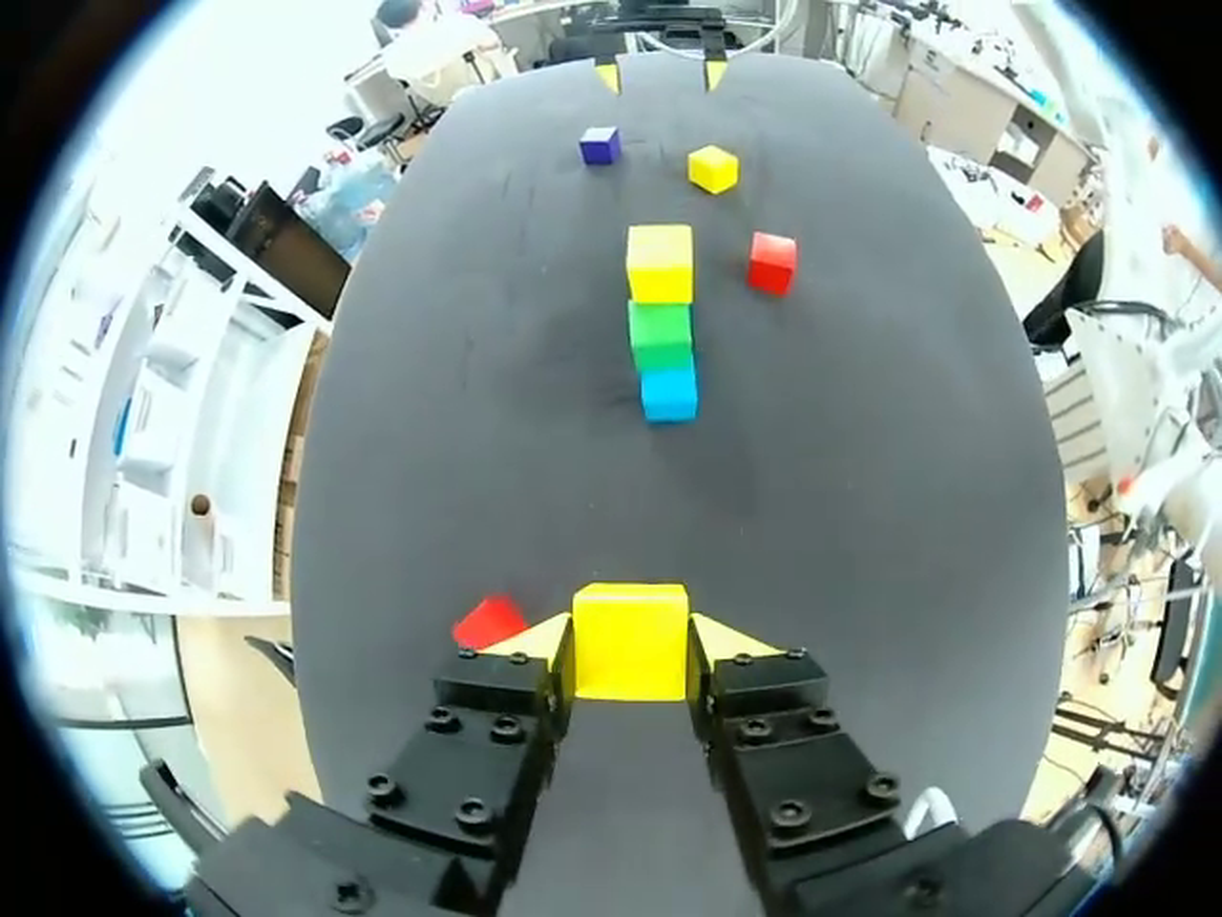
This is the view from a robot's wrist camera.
[request] The green cube at pixel (659, 329) width in mm? Reply in plain English.
[reply] Something like 30 millimeters.
[request] In three-dimensional space, how far apart are the small purple cube at pixel (600, 142) and the red cube at pixel (774, 253) in mm? Reply in plain English.
[reply] They're about 212 millimeters apart.
[request] Who's farther from the camera here, the green cube at pixel (659, 329) or the small purple cube at pixel (600, 142)? Reply in plain English.
[reply] That's the small purple cube.
